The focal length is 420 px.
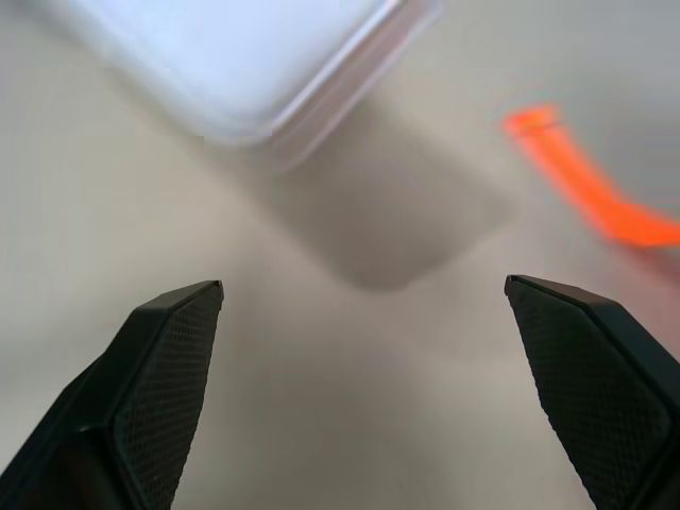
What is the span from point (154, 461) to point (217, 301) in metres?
0.042

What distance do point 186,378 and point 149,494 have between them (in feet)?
0.067

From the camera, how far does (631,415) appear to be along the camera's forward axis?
6.1cm

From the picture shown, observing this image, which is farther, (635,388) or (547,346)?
(547,346)

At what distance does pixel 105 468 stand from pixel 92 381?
1.2cm

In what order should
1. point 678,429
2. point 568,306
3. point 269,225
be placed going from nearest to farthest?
point 678,429 < point 568,306 < point 269,225

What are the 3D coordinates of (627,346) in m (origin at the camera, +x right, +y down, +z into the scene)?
(0.045, 0.014, 0.064)

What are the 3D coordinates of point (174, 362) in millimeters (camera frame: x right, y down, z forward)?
(-28, 19, 73)

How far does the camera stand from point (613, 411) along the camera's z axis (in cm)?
6.4

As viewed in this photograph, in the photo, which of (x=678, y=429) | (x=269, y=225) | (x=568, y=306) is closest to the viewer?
(x=678, y=429)

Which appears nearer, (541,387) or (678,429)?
(678,429)

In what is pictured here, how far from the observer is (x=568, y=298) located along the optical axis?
77 mm

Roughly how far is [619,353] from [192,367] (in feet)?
0.244

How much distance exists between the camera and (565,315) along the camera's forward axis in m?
0.076

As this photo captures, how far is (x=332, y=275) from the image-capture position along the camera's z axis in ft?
0.576

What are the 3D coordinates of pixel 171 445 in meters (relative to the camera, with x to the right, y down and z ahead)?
(-0.028, 0.032, 0.071)

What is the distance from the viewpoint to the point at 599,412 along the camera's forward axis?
0.221 ft

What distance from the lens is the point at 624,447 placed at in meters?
0.062

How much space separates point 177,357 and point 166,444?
0.56 inches

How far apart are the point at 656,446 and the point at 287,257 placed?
0.140 meters

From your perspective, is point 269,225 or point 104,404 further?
point 269,225

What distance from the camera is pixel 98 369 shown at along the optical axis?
2.42 inches

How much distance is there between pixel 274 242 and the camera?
0.598 feet
